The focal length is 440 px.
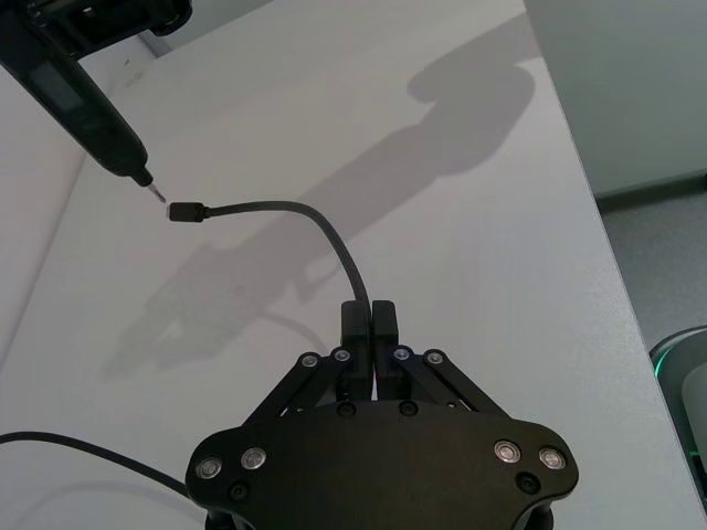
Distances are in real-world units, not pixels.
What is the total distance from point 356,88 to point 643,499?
400 mm

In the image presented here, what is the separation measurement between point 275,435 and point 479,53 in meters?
0.406

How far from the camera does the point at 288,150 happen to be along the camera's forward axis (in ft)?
1.416

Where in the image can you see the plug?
(185, 213)

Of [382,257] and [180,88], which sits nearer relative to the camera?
[382,257]

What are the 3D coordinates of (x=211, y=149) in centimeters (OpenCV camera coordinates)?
(-15.9, -13.3, 49.0)

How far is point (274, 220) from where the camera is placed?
0.388 metres

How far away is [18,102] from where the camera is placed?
538 millimetres

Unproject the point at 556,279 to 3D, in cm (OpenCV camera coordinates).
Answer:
(12.6, 0.8, 26.8)

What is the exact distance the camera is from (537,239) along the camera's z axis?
286 mm

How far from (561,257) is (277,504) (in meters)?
0.240

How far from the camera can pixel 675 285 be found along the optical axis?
99.6 cm

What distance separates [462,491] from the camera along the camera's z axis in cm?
9.7

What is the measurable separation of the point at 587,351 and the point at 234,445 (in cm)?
20.8

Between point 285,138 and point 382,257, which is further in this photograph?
point 285,138

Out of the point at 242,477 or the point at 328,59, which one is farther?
the point at 328,59

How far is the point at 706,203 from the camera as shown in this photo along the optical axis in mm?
1077

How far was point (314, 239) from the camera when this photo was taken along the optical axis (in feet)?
1.173
